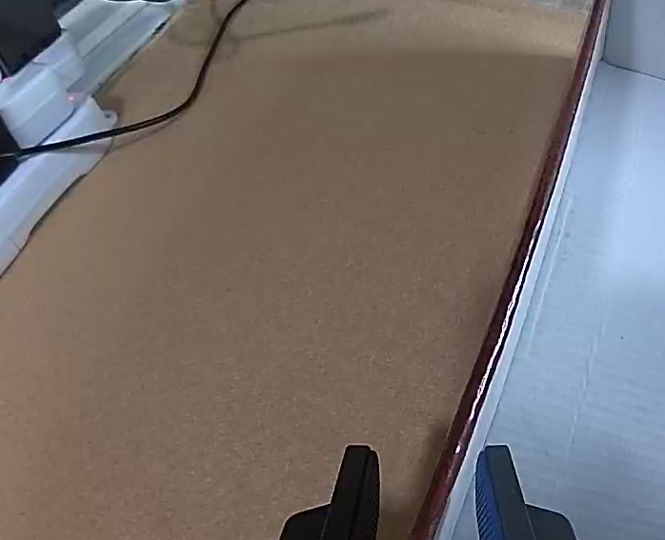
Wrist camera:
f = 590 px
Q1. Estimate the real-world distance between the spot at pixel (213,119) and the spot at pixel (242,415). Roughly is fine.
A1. 0.16 m

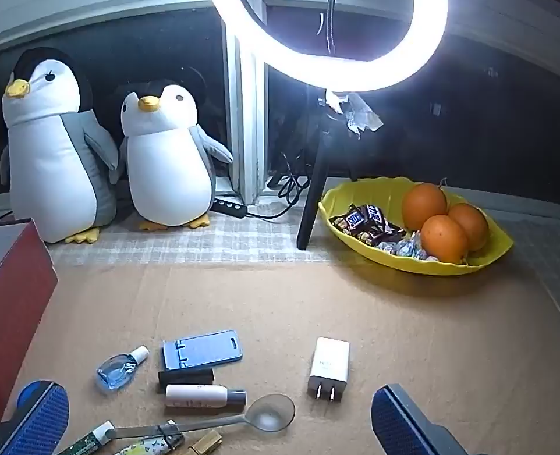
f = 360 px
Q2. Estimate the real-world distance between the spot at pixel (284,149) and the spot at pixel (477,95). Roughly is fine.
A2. 0.37 m

